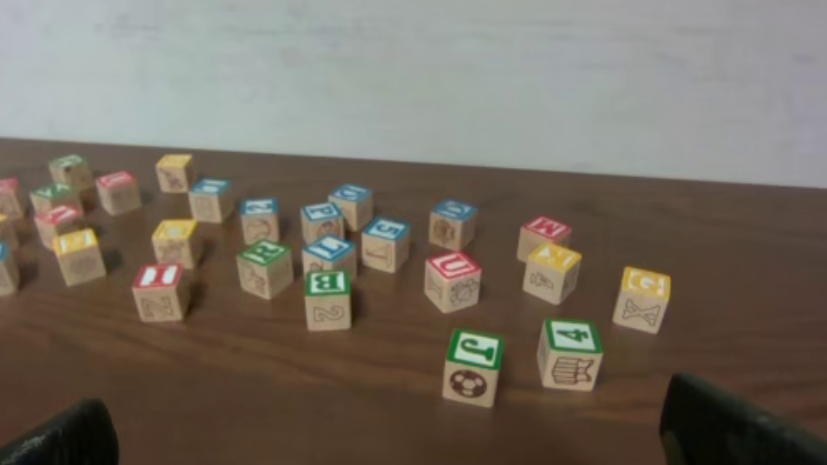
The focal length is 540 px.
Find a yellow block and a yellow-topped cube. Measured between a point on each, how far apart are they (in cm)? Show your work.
Yellow block: at (642, 282), depth ~ 37.0 cm
Yellow-topped cube: at (551, 277), depth ~ 39.1 cm
Gap across the image ~ 5.7 cm
Depth gap = 39.1 - 37.0 = 2.1 cm
Total distance = sqrt(gap across the image**2 + depth gap**2) = sqrt(5.7**2 + 2.1**2) = 6.1 cm
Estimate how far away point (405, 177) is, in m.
0.591
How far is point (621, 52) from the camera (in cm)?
53.2
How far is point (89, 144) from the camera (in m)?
0.690
